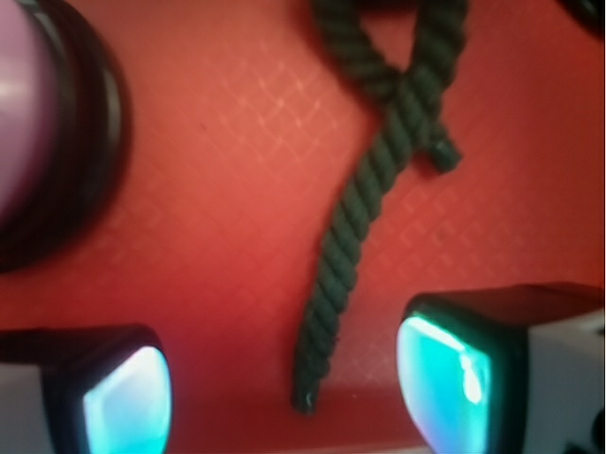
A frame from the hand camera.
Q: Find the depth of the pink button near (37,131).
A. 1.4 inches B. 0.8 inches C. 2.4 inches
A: C
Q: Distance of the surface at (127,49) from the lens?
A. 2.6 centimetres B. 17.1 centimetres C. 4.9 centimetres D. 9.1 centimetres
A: D
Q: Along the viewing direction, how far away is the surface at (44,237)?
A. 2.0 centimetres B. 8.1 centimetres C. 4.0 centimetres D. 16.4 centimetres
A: B
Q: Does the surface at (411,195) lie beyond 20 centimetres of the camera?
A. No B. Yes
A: A
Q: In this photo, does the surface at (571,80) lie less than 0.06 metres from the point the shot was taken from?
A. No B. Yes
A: A
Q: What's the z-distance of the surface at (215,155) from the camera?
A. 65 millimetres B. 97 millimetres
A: B
